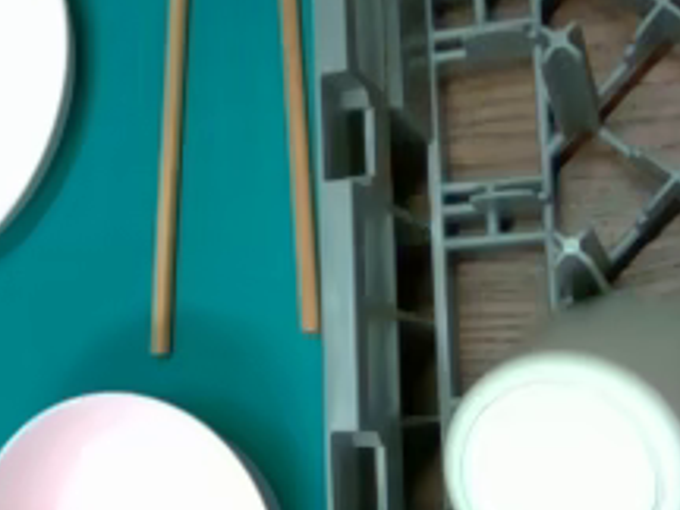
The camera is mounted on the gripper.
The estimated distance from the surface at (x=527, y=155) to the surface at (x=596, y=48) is 0.04 metres.
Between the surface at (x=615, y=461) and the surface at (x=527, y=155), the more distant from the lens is the surface at (x=527, y=155).
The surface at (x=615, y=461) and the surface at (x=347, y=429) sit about 0.06 metres from each other.
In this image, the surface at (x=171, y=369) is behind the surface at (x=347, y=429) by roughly 0.12 metres.
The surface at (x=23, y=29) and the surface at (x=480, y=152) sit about 0.20 metres from each other.
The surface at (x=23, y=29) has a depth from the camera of 0.42 metres.
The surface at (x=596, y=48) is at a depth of 0.35 metres.
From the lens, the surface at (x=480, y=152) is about 0.36 metres away.
